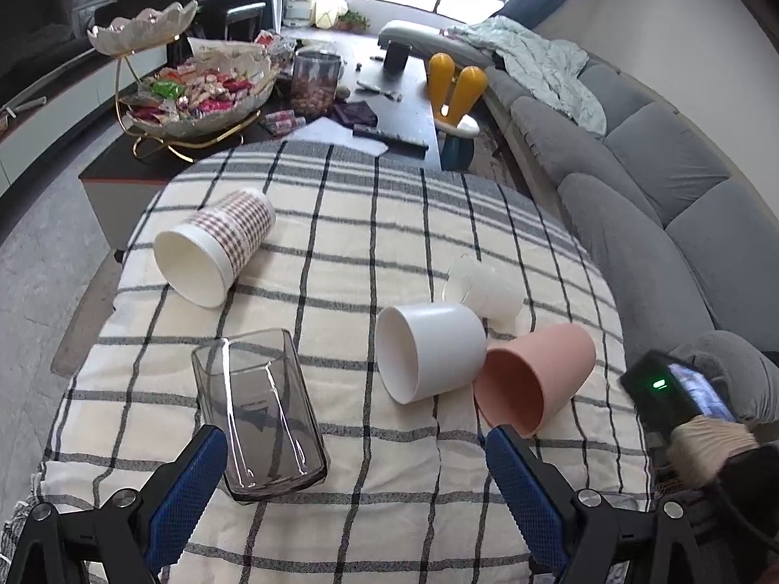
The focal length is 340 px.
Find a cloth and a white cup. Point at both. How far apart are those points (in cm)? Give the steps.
Cloth: at (361, 511), depth ≈ 21.0 cm
White cup: at (429, 350), depth ≈ 20.9 cm
Gap in the image plane ≈ 11.9 cm
Depth gap = 21.0 − 20.9 = 0.1 cm
Straight-line distance = √(gap in the image plane² + depth gap²) = √(11.9² + 0.1²) = 11.9 cm
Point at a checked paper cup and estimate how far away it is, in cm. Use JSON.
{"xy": [216, 242], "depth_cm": 22.0}
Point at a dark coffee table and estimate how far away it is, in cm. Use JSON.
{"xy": [403, 87], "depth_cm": 86.0}
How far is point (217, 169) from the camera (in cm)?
35.1
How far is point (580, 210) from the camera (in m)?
0.807
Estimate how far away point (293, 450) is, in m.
0.184
